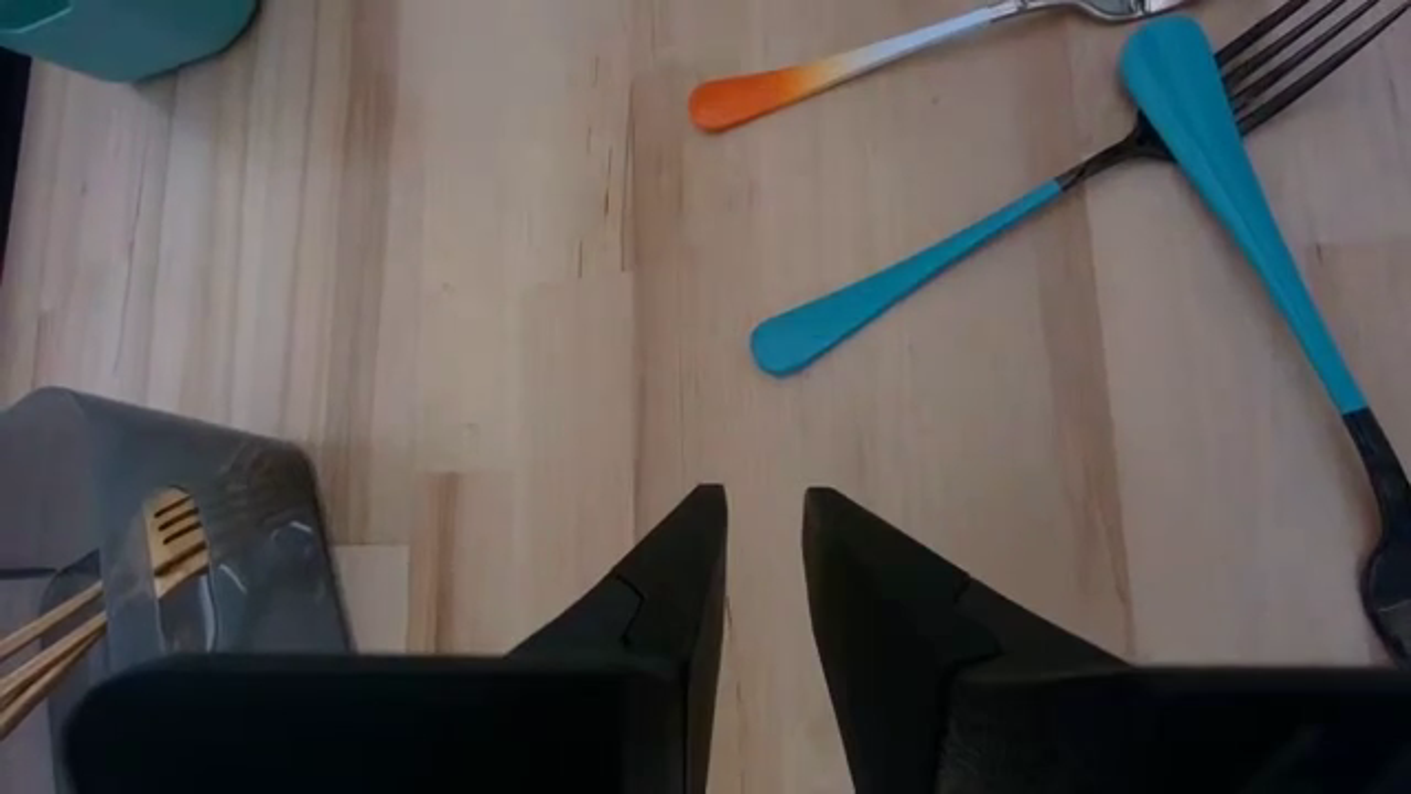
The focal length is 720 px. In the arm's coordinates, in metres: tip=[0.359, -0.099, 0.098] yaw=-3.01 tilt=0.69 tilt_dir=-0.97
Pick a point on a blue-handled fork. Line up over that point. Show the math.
Blue-handled fork: at (1266, 84)
Where the gripper would land: (874, 555)
Offset right in the image ≈ 0.109 m
Offset up in the image ≈ 0.115 m
Image right, in the arm's axes = (cos(yaw), sin(yaw)) = (cos(-3.01), sin(-3.01)) = (-0.991, -0.131)
Image up, in the arm's axes = (-sin(yaw), cos(yaw)) = (0.131, -0.991)
Move = offset right · image right + offset up · image up = 0.109 · (-0.991, -0.131) + 0.115 · (0.131, -0.991) = (-0.093, -0.128) m
Goal = tip + move = (0.359, -0.099) + (-0.093, -0.128) = (0.266, -0.227) m
Length of the move = √((-0.093)² + (-0.128)²) = 0.158 m
Lined up already (within 0.02 m)? 0.158 ≥ 0.02, so no
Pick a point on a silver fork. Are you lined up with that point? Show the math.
Silver fork: at (733, 100)
Where the gripper would land: (874, 555)
Offset right in the image ≈ -0.035 m
Offset up in the image ≈ 0.149 m
Image right, in the arm's axes = (cos(yaw), sin(yaw)) = (cos(-3.01), sin(-3.01)) = (-0.991, -0.131)
Image up, in the arm's axes = (-sin(yaw), cos(yaw)) = (0.131, -0.991)
Move = offset right · image right + offset up · image up = -0.035 · (-0.991, -0.131) + 0.149 · (0.131, -0.991) = (0.054, -0.143) m
Goal = tip + move = (0.359, -0.099) + (0.054, -0.143) = (0.413, -0.242) m
Length of the move = √(0.054² + (-0.143)²) = 0.153 m
Lined up (within 0.02 m)? 0.153 ≥ 0.02, so no
